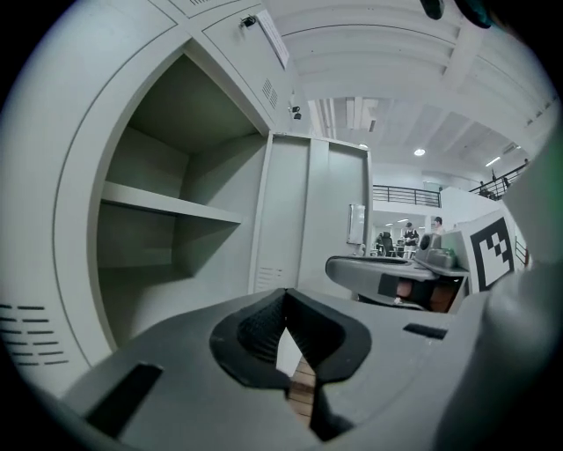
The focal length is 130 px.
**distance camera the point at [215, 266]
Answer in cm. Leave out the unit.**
33.0

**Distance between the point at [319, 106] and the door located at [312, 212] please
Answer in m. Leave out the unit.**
4.707

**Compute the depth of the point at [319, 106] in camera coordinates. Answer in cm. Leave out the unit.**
315.2

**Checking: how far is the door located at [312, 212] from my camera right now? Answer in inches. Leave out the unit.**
10.7

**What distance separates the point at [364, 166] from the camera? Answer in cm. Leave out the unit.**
28.5

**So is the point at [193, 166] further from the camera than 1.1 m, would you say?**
no

